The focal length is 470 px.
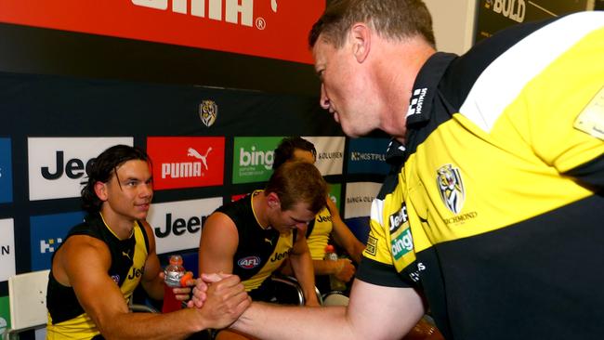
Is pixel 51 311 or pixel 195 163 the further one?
pixel 195 163

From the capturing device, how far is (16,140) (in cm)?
212

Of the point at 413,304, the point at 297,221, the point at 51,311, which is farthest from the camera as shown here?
the point at 297,221

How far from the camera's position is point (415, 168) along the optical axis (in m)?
0.85

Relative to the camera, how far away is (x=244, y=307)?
128cm

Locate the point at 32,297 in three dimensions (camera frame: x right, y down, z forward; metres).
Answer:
(-1.21, 0.57, 2.10)

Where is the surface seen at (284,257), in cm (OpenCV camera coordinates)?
(-10, 51, 271)

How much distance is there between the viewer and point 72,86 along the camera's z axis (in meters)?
2.26

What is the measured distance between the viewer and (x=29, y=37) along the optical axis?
218 cm

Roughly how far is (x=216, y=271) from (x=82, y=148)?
0.92m

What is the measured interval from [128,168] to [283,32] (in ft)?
5.19

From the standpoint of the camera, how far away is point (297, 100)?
330 centimetres

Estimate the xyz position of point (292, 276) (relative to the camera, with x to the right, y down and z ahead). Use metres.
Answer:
(-0.06, 0.67, 2.96)

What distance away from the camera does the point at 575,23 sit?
0.64 m

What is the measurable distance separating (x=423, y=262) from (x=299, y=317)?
1.59ft

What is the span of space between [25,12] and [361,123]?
189 cm

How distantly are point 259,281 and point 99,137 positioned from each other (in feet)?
3.80

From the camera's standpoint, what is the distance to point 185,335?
151 centimetres

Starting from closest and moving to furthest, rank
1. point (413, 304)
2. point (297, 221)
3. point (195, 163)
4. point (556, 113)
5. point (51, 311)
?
point (556, 113) < point (413, 304) < point (51, 311) < point (297, 221) < point (195, 163)

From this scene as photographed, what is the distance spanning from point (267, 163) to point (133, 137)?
38.5 inches

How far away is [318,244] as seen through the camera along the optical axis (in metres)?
3.26

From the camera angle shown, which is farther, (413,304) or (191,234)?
(191,234)

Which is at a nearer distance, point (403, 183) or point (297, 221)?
point (403, 183)
